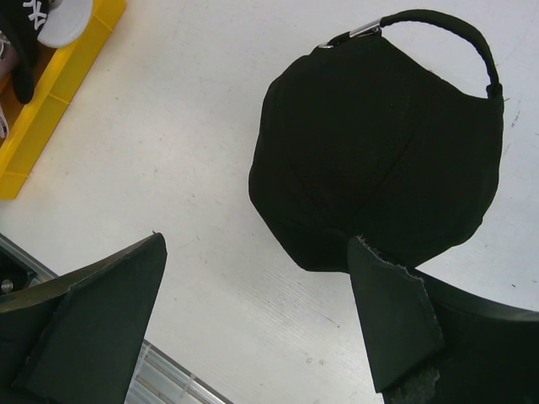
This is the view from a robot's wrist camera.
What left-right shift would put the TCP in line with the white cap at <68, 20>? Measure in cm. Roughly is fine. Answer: 25 cm to the left
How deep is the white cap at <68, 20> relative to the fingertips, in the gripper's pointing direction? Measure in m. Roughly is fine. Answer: 0.37 m
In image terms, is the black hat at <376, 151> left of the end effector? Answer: no
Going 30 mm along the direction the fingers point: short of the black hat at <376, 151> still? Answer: yes
